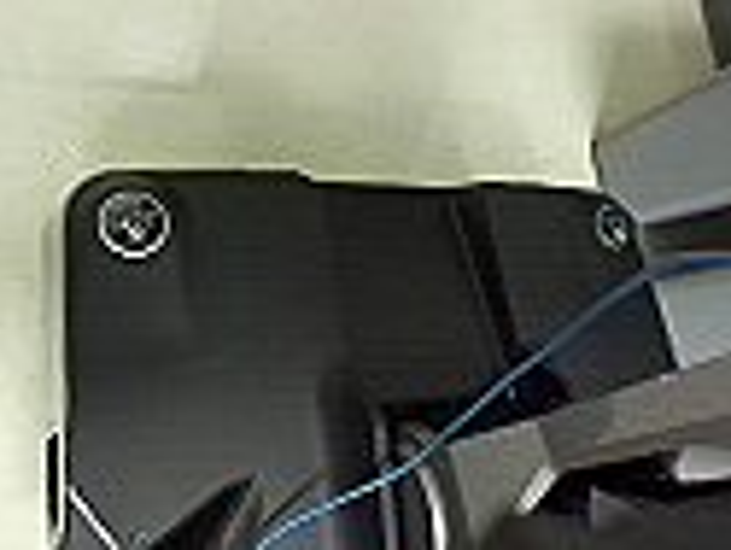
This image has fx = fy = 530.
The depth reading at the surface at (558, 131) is 1.08 m.
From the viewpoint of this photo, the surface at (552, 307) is 0.58 m away.
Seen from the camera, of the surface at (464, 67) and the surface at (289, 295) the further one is the surface at (464, 67).
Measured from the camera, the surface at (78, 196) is 0.41 m away.
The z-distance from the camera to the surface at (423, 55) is 0.97 m.
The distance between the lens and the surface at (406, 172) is 0.91 m.
